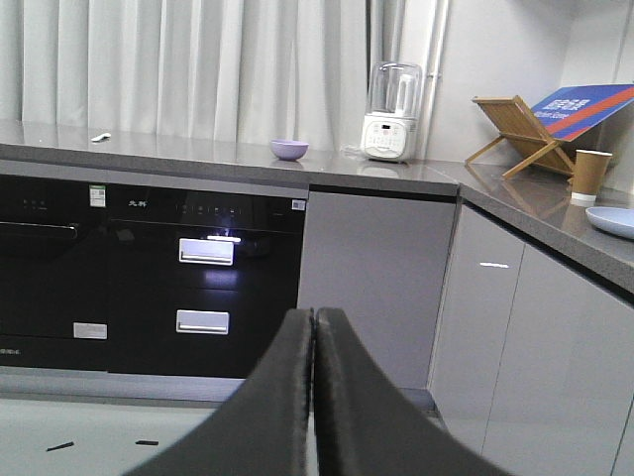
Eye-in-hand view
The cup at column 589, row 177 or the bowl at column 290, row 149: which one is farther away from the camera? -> bowl
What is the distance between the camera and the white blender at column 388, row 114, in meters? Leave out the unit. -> 1.82
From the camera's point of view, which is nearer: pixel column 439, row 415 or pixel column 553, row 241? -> pixel column 553, row 241
